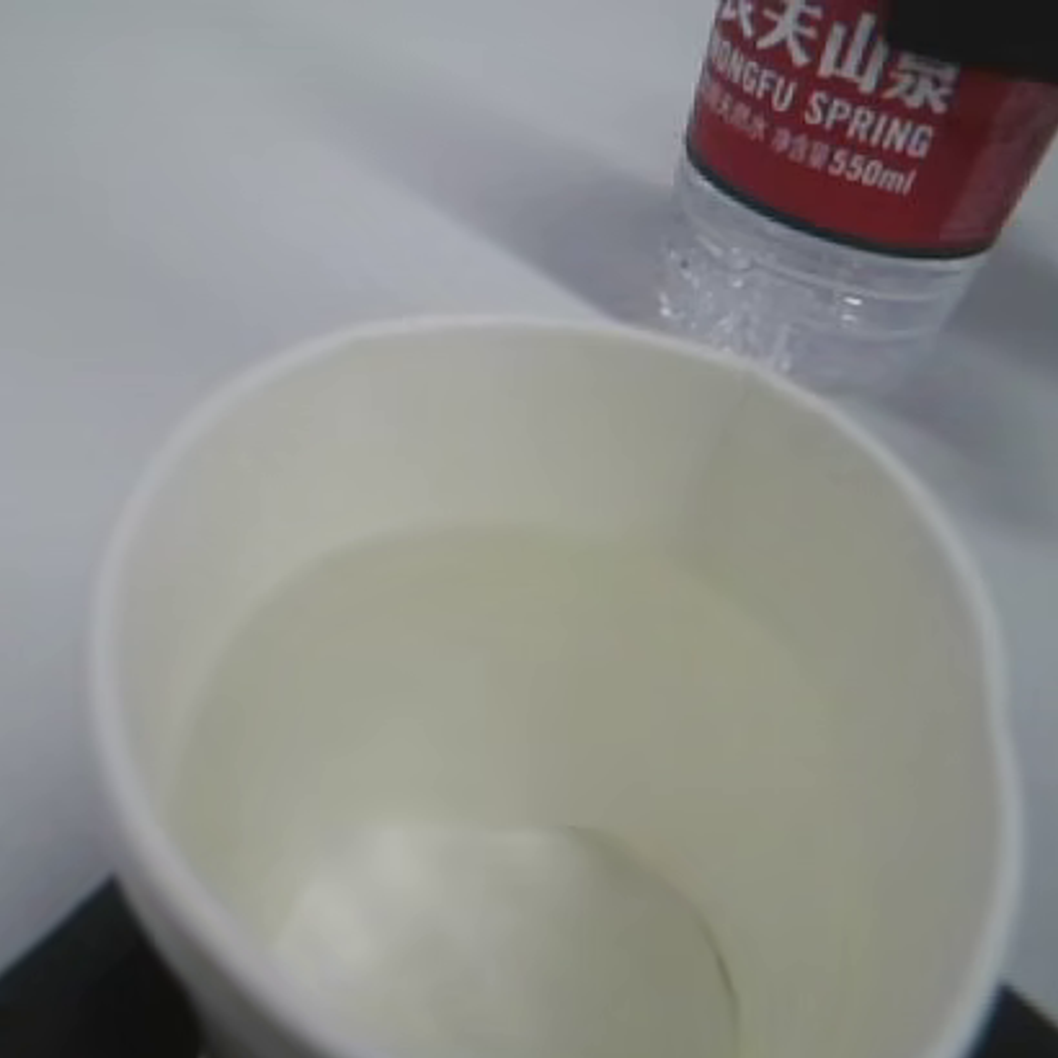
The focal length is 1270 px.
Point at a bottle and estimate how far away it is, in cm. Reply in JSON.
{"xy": [883, 199], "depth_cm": 22.7}
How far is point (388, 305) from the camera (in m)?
0.281
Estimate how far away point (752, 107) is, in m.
0.230
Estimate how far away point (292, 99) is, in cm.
36.6
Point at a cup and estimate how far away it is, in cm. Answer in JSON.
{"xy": [803, 953], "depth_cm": 11.7}
